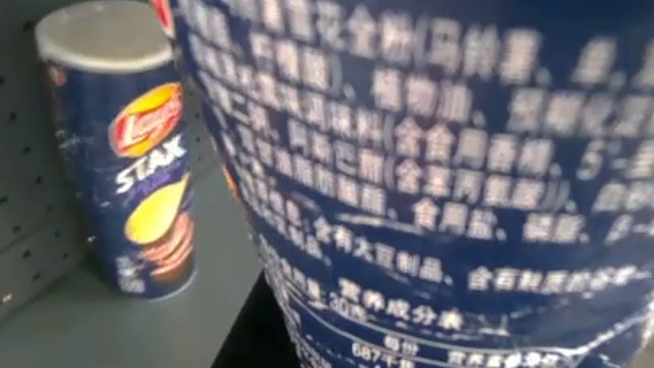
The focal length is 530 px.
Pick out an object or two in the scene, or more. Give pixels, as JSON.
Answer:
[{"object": "blue chip can", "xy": [511, 160]}]

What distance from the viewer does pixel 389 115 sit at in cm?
3.4

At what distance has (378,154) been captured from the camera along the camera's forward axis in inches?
1.42

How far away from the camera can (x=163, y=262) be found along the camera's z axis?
1.229 feet

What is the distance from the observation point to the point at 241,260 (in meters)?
0.428
